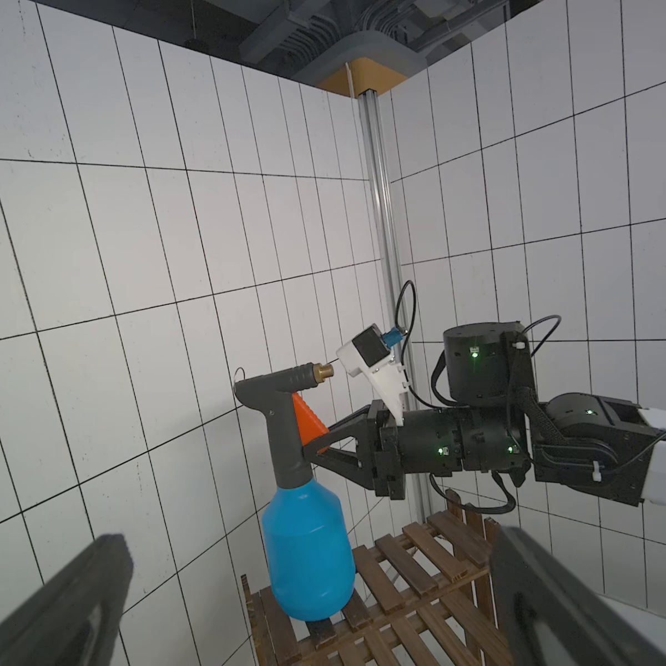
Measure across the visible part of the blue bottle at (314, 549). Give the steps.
True size ≈ 8.5 cm
Edge pixels: (268, 560), (349, 541)
Size in pixels = √((349 − 268)² + (560 − 541)²) = 83 px
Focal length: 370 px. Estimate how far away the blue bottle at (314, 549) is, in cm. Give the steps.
Distance = focal length × true size ÷ size in pixels = 370 × 8.5 ÷ 83 = 37.9 cm
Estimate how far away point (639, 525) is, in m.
0.629
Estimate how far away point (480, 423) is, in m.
0.294
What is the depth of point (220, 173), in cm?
52.6
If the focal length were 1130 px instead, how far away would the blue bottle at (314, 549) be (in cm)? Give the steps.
Distance = focal length × true size ÷ size in pixels = 1130 × 8.5 ÷ 83 = 115.7 cm
